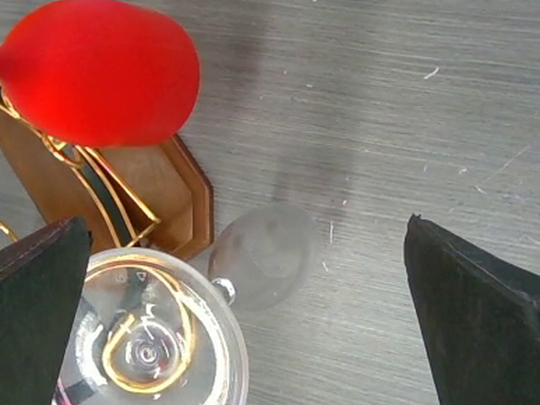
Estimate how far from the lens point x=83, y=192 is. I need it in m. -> 0.453 m
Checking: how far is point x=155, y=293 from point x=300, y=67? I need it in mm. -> 278 mm
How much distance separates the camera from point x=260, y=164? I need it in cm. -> 42.5 cm
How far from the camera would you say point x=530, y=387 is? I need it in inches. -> 3.4 in
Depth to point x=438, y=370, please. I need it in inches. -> 5.0 in
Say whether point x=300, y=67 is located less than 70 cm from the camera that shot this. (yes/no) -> yes
